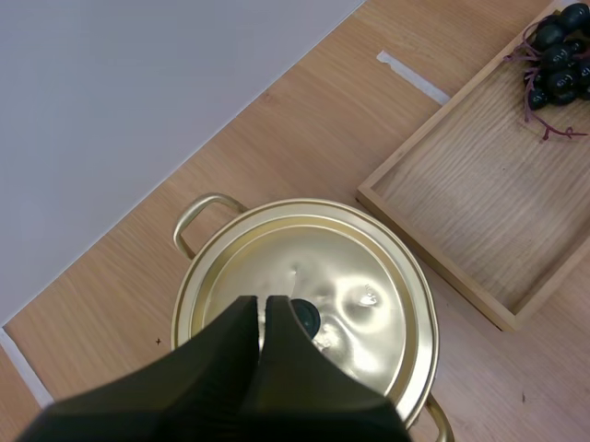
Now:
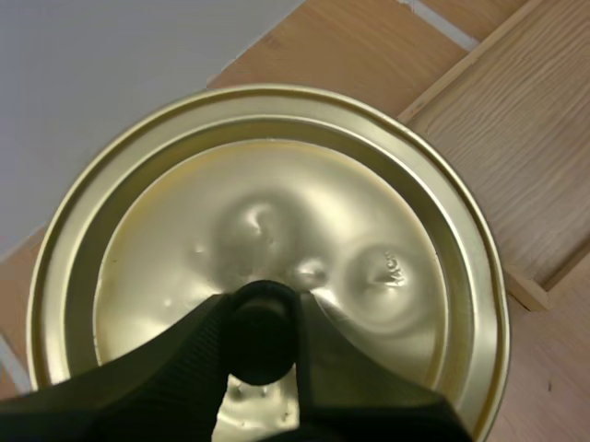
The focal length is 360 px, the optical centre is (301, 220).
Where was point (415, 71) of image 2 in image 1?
[396, 122]
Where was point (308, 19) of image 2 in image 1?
[301, 78]
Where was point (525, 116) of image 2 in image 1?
[492, 161]
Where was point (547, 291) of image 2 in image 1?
[514, 314]
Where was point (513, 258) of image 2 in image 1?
[487, 285]
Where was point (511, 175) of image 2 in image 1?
[481, 212]
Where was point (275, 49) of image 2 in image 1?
[273, 104]
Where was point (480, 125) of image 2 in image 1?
[453, 170]
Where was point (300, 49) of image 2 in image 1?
[295, 104]
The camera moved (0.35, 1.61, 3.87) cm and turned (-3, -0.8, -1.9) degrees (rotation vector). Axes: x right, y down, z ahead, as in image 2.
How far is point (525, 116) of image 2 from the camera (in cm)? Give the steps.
Same point in image 1: (492, 161)
Lens distortion: small
Corrected for the turn = (492, 161) rotated by (3, 0.8, 1.9) degrees = (503, 148)
Disparity in y = 148 - 116 = 32 px
Pixels from centre = 148 - 220 = -72 px
Depth = (focal length × move down - pixels from centre × move ahead) / disparity = (360 × 1.61 - (-72) × 3.87) / 32 = (579.6 - (-278.64)) / 32 = 858.24 / 32 = 26.8 cm
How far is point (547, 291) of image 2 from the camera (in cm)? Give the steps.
Same point in image 1: (514, 314)
Lens distortion: small
Corrected for the turn = (514, 314) rotated by (3, 0.8, 1.9) degrees = (515, 302)
Disparity in x = 515 - 547 = -32 px
Pixels from centre = 515 - 301 = 214 px
Depth = (focal length × move right - pixels from centre × move ahead) / disparity = (360 × 0.35 - 214 × 3.87) / (-32) = (126 - 828.18) / (-32) = -702.18 / (-32) = 21.9 cm
